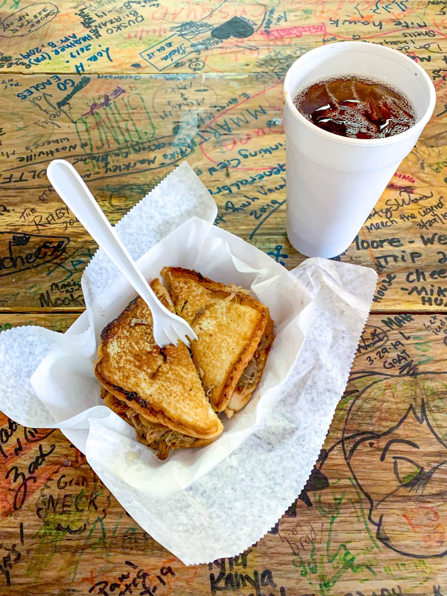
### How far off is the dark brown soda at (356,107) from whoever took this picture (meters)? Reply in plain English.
Estimated at 0.441 metres.

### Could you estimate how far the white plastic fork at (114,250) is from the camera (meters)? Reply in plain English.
Depth: 0.390 metres.

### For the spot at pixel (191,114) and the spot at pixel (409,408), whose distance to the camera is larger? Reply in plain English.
It would be the spot at pixel (191,114).

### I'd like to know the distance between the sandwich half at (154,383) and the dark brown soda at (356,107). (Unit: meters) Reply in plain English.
That's roughly 0.250 metres.

